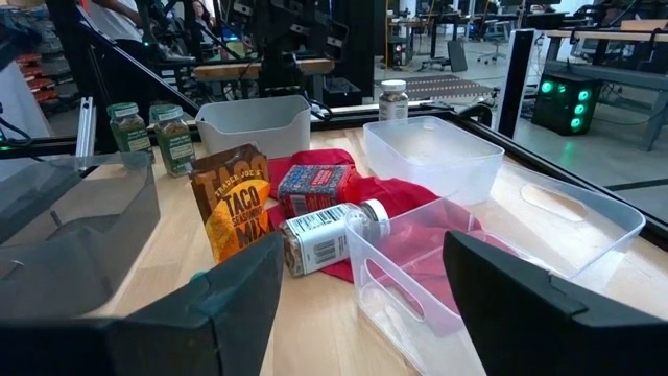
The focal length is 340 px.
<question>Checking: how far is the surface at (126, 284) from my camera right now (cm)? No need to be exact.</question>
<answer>Approximately 33 cm.</answer>
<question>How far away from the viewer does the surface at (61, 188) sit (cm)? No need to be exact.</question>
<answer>The surface at (61, 188) sits about 42 cm away.</answer>
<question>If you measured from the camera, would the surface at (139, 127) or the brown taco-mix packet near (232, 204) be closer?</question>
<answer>Pretty sure it's the brown taco-mix packet near (232, 204).</answer>
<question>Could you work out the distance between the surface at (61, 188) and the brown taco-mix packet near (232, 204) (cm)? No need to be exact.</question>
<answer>roughly 29 cm</answer>
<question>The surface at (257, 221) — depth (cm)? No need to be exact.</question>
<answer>I'd say 32 cm.</answer>
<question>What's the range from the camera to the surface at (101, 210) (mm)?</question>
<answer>Its depth is about 432 mm.</answer>
